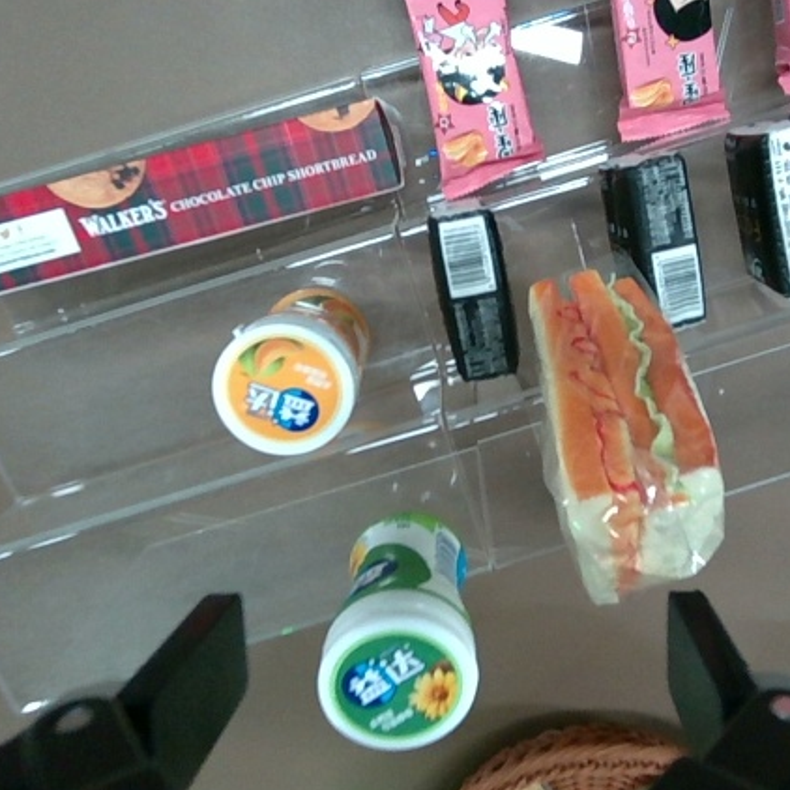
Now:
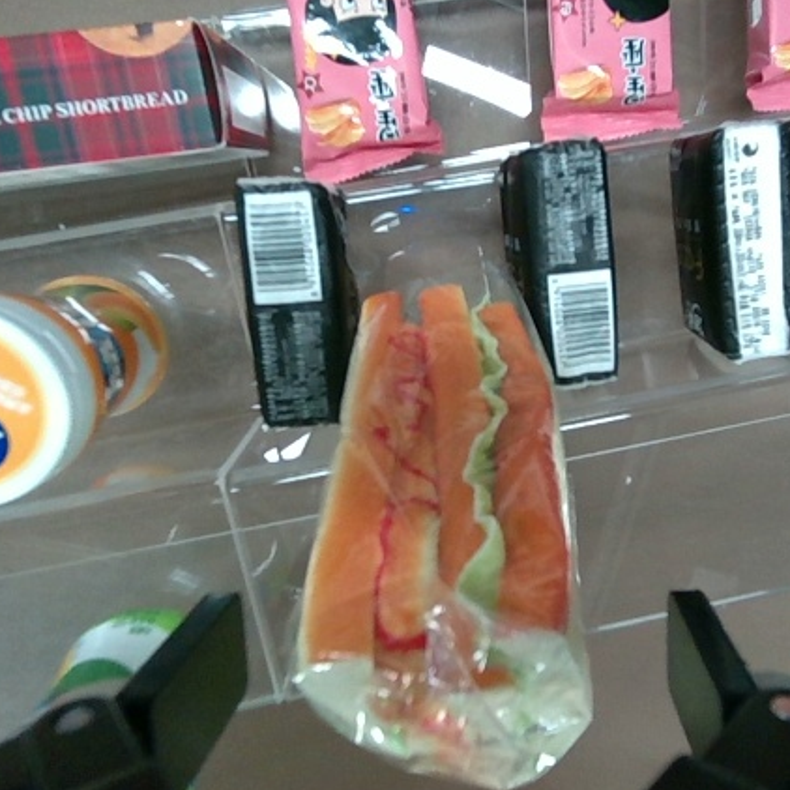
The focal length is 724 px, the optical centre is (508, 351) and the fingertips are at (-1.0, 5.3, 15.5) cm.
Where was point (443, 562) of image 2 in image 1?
[636, 443]
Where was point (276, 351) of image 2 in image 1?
[467, 328]
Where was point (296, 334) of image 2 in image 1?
[481, 315]
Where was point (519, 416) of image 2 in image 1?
[659, 354]
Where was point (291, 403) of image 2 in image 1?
[481, 363]
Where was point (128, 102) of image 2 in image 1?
[335, 163]
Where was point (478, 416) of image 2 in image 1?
[633, 357]
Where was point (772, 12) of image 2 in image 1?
out of view
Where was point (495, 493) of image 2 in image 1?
[657, 401]
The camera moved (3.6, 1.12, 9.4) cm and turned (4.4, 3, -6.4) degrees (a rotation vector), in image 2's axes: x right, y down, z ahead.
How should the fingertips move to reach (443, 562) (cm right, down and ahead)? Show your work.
In image 1: (636, 443)
Lens distortion: small
With the camera's turn undone = (636, 443) rotated by (-4.4, -3, 6.4) degrees = (585, 511)
Disparity in x = 585 - 443 = 142 px
Pixels from centre = 585 - 508 = 77 px
Depth = (focal length × move right - pixels from centre × move ahead) / disparity = (724 × 3.6 - 77 × 9.4) / 142 = (2606.4 - 723.8) / 142 = 1882.6 / 142 = 13.3 cm
Right of the camera = (x - centre x) × depth / focal length = (443 - 508) × 13.3 / 724 = -1.2 cm
Down from the camera = (y - centre y) × depth / focal length = (562 - 351) × 13.3 / 724 = 3.9 cm
Offset = (right, down, depth) - fingertips = (-1.2, 3.9, 13.3) - (-1.0, 5.3, 15.5) = (-0.2, -1.4, -2.2) cm
Would closing now pinch that exact spot? maybe
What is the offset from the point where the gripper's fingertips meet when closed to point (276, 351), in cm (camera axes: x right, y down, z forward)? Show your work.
In image 1: (467, 328)
Lens distortion: small
With the camera's turn undone = (467, 328) rotated by (-4.4, -3, 6.4) degrees = (429, 377)
Disparity in x = 429 - 276 = 153 px
Pixels from centre = 429 - 508 = -79 px
Depth = (focal length × move right - pixels from centre × move ahead) / disparity = (724 × 3.6 - (-79) × 9.4) / 153 = (2606.4 - (-742.6)) / 153 = 3349 / 153 = 21.9 cm
Right of the camera = (x - centre x) × depth / focal length = (276 - 508) × 21.9 / 724 = -7.0 cm
Down from the camera = (y - centre y) × depth / focal length = (351 - 351) × 21.9 / 724 = 0.0 cm
Offset = (right, down, depth) - fingertips = (-7.0, 0.0, 21.9) - (-1.0, 5.3, 15.5) = (-6.0, -5.3, 6.4) cm
Would closing now pinch that exact spot? no
